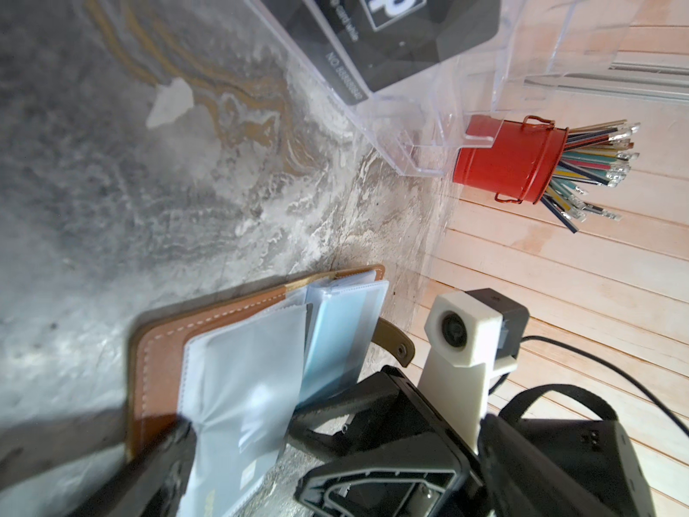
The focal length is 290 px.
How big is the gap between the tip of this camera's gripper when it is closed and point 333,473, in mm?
53

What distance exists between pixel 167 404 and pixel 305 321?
2.65 inches

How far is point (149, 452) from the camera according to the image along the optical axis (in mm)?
74

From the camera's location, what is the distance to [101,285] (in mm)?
61

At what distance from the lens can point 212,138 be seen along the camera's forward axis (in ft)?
0.24

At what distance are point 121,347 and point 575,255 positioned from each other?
2.482 ft

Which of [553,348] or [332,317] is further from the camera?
[553,348]

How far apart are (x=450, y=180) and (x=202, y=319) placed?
1.366ft

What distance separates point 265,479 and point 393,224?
7.65 inches

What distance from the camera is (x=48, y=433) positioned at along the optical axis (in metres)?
0.06

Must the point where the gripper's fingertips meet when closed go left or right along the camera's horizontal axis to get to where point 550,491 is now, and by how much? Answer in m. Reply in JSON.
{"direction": "right", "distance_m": 0.049}

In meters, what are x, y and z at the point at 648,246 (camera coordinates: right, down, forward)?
(0.572, -0.021, 0.570)

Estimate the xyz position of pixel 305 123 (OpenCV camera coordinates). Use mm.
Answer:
(-14, -46, 105)

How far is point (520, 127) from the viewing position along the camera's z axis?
1.308ft

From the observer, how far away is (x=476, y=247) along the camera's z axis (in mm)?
677

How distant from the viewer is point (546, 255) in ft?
2.06

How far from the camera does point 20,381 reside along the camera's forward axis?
0.175ft

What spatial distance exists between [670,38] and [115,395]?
0.80m

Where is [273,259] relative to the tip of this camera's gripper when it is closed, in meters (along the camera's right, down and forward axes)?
(-0.024, -0.053, 0.021)

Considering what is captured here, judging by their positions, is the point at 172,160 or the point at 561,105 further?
the point at 561,105

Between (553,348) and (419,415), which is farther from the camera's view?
(553,348)

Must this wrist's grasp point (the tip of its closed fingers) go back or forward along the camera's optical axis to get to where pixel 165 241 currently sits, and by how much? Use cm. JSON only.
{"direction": "back", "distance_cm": 2.1}

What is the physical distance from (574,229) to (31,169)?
19.04 inches

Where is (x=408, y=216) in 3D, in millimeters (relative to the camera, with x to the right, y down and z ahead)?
(60, -37, 283)

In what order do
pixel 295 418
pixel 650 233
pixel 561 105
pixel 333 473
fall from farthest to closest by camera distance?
pixel 561 105 → pixel 650 233 → pixel 295 418 → pixel 333 473

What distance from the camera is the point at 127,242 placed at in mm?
63

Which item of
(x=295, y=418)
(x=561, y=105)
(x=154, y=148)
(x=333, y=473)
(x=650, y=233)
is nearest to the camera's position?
(x=154, y=148)
